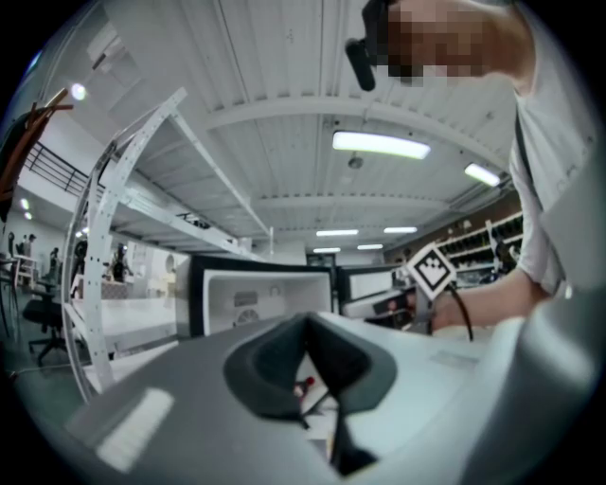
[INFO] farther item, the spot at (414,228) vs the spot at (389,182): the spot at (414,228)
[INFO] farther of the spot at (317,222) and the spot at (367,165): the spot at (317,222)
[INFO] the spot at (355,134) camera distance: 1.16 m
[INFO] depth to the spot at (312,240): 5.02 m
[INFO] the spot at (308,161) z distance from camera: 1.95 m
